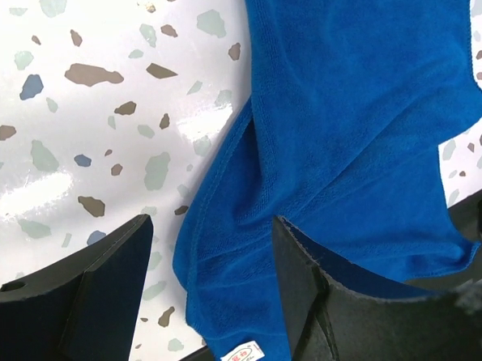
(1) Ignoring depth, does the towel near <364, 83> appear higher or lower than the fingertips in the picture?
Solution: higher
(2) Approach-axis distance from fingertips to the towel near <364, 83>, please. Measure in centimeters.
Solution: 12.6
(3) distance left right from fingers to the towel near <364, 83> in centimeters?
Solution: 11.2 right
